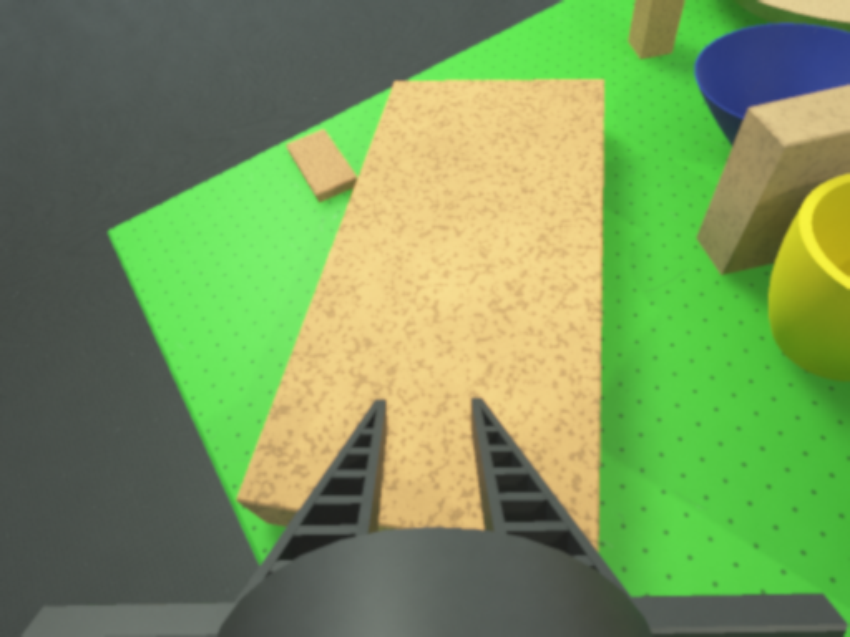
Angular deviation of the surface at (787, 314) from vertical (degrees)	11°
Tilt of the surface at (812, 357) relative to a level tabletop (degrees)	72°
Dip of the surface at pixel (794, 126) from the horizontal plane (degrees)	0°
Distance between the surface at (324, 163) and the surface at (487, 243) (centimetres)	13.2 centimeters
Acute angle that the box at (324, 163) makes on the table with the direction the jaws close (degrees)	64°
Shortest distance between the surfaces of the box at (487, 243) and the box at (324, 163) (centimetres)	1.3 centimeters
